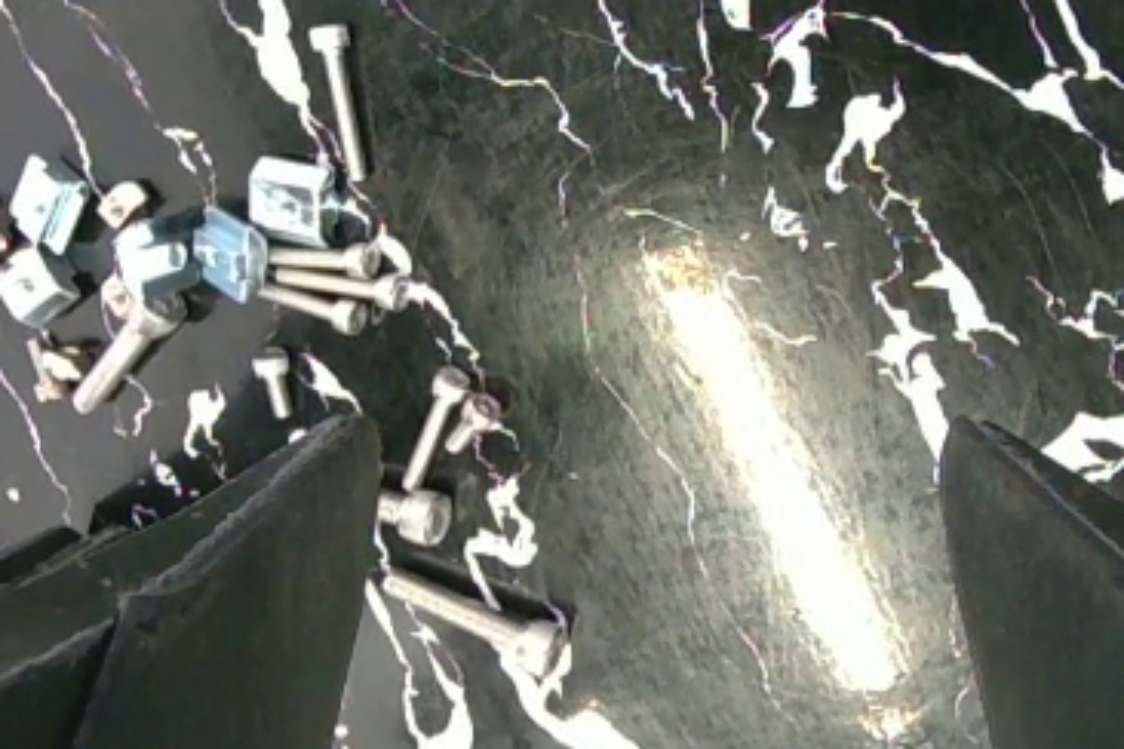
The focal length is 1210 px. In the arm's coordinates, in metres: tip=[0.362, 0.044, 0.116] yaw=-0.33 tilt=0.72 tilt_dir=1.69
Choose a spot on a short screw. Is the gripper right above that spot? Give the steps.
Short screw: at (333, 35)
Going straight down, the gripper lands at: (845, 274)
Offset right in the picture ≈ -0.115 m
Offset up in the picture ≈ 0.047 m
Picture right, in the arm's axes = (cos(yaw), sin(yaw)) = (cos(-0.33), sin(-0.33)) = (0.946, -0.324)
Picture up, in the arm's axes = (-sin(yaw), cos(yaw)) = (0.324, 0.946)
Move = offset right * picture right + offset up * picture up = -0.115 * (0.946, -0.324) + 0.047 * (0.324, 0.946) = (-0.094, 0.082) m
Target = tip + move = (0.362, 0.044) + (-0.094, 0.082) = (0.268, 0.126) m
Length of the move = sqrt((-0.094)^2 + 0.082^2) = 0.125 m
Lined up (within 0.02 m)? 0.125 >= 0.02, so no
